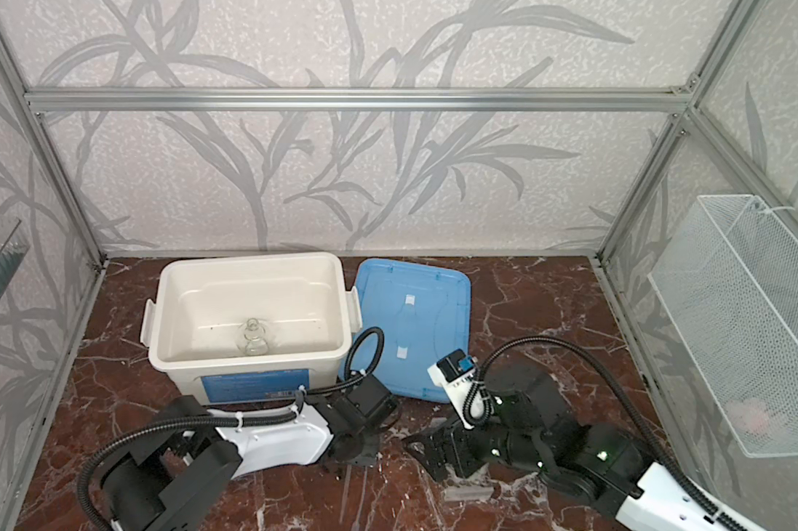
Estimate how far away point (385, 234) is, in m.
1.240
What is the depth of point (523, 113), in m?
1.019
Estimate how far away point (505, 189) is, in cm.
115.9
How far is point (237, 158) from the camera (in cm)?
108.7
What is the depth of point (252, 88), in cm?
97.0
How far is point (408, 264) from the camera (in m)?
1.225
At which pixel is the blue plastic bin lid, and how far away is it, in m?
(366, 356), 1.051 m
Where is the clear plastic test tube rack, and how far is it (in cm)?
(469, 488), 86.4 cm
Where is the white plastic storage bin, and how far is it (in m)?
(220, 328), 1.098 m
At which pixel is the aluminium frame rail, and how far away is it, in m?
(37, 100), 0.955 m
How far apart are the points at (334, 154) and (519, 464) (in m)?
0.707
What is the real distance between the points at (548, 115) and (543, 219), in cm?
26.5
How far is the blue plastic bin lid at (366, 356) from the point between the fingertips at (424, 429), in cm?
31.0
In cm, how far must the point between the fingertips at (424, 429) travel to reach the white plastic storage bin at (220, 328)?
50.9
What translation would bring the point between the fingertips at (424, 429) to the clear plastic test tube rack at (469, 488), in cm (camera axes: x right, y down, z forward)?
9.2, 12.1, 10.8
